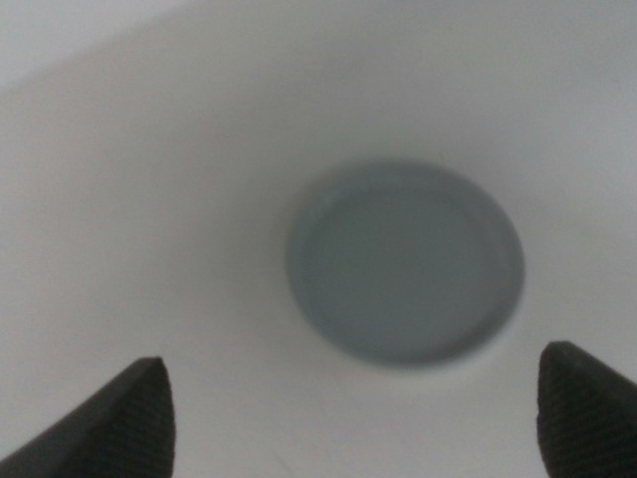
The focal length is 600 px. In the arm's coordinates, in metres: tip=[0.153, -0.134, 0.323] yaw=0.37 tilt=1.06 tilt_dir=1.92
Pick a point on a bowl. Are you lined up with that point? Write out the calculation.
Bowl: pixel (406, 260)
Spot straight below the gripper: below the picture
Gap right in the picture ≈ 0.051 m
Gap up in the picture ≈ 0.228 m
Picture right, in the arm's axes = (cos(yaw), sin(yaw)) = (cos(0.37), sin(0.37)) = (0.932, 0.362)
Picture up, in the arm's axes = (-sin(yaw), cos(yaw)) = (-0.362, 0.932)
Move = gap right * picture right + gap up * picture up = 0.051 * (0.932, 0.362) + 0.228 * (-0.362, 0.932) = (-0.035, 0.231) m
Target = tip + move = (0.153, -0.134) + (-0.035, 0.231) = (0.118, 0.097) m
Length of the move = sqrt((-0.035)^2 + 0.231^2) = 0.234 m
Lined up (within 0.02 m)? 0.234 >= 0.02, so no
